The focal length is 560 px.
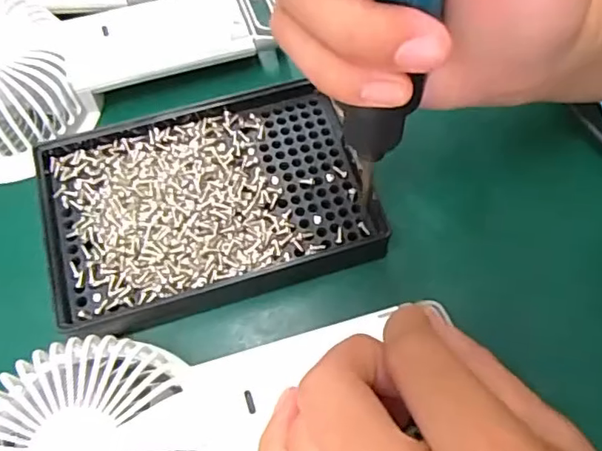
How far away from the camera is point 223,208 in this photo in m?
0.237

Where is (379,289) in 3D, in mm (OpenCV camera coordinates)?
(34, 28, 246)

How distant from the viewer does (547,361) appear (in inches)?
9.17

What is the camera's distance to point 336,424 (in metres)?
0.152

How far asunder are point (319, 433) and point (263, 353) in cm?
6.0

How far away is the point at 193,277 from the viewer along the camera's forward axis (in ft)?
0.741

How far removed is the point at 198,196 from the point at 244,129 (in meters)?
0.046

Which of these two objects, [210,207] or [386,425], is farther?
[210,207]

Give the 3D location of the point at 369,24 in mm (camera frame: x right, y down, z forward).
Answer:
(17, -50, 140)

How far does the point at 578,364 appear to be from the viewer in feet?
0.762

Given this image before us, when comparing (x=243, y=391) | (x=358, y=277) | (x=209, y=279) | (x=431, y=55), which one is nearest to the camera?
(x=431, y=55)

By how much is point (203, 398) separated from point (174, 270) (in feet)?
0.181

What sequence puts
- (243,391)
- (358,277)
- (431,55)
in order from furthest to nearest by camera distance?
(358,277) > (243,391) > (431,55)

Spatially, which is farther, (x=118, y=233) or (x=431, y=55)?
(x=118, y=233)

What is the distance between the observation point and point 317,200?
24.9cm

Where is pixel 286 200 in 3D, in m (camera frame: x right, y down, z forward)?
(-0.006, -0.011, 0.248)

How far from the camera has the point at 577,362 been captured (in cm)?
23.3

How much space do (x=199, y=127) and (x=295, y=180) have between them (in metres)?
0.052

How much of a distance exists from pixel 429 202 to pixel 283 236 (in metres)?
0.073

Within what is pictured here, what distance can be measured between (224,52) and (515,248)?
6.54 inches

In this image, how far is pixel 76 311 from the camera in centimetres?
22.6

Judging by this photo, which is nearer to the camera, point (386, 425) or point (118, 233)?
point (386, 425)

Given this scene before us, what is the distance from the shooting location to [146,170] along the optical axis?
0.807 feet
